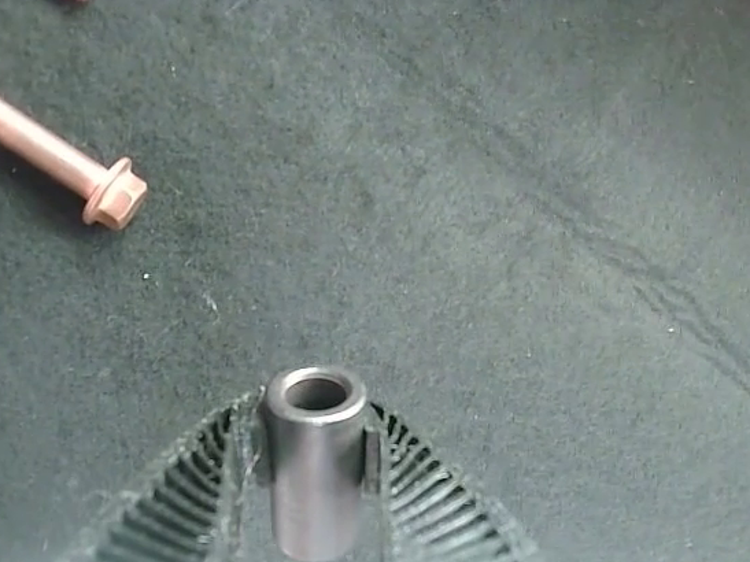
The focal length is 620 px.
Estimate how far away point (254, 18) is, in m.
0.196
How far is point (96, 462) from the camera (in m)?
0.180
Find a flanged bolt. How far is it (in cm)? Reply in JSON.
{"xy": [25, 141], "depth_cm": 16.6}
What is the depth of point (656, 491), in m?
0.267
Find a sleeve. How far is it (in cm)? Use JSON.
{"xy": [313, 469], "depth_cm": 11.8}
